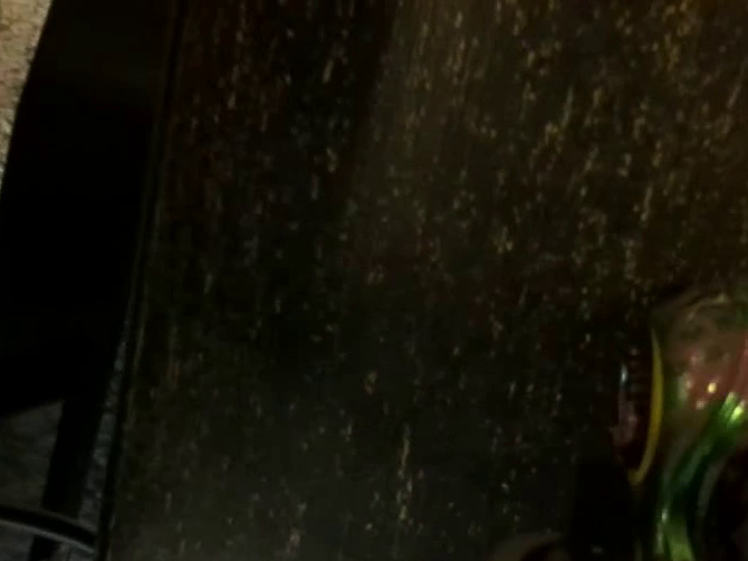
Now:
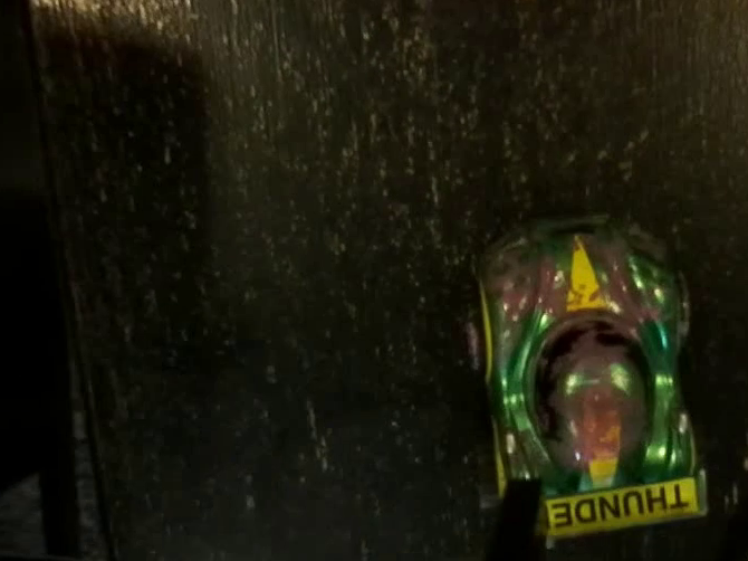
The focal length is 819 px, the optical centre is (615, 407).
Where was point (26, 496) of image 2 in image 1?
[46, 415]
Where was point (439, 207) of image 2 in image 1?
[645, 227]
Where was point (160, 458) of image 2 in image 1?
[199, 452]
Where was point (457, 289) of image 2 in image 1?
[635, 336]
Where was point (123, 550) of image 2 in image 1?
[118, 556]
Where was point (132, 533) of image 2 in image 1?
[136, 537]
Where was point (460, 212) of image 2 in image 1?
[669, 241]
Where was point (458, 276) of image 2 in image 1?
[641, 320]
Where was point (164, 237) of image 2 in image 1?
[291, 174]
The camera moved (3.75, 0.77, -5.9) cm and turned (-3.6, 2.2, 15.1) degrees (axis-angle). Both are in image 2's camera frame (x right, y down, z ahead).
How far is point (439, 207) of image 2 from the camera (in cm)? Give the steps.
Same point in image 1: (645, 227)
Lens distortion: small
Without the rotation = (645, 227) rotated by (3.6, -2.2, -15.1) degrees = (559, 175)
Shift in x = 559 - 439 = 120 px
Pixels from centre = 559 - 615 = -56 px
Depth = (focal length × move right - pixels from centre × move ahead) / shift = (819 × 3.75 - (-56) × (-5.9)) / 120 = (3071.25 - 330.4) / 120 = 2740.85 / 120 = 22.8 cm
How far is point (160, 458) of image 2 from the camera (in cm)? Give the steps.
Same point in image 1: (199, 452)
Lens distortion: small
Without the rotation = (199, 452) rotated by (3.6, -2.2, -15.1) degrees = (181, 514)
Shift in y = 514 - 458 = 56 px
Pixels from centre = 514 - 407 = 107 px
Depth = (focal length × move down - pixels from centre × move ahead) / shift = (819 × 0.77 - 107 × (-5.9)) / 56 = (630.63 - (-631.3)) / 56 = 1261.93 / 56 = 22.5 cm
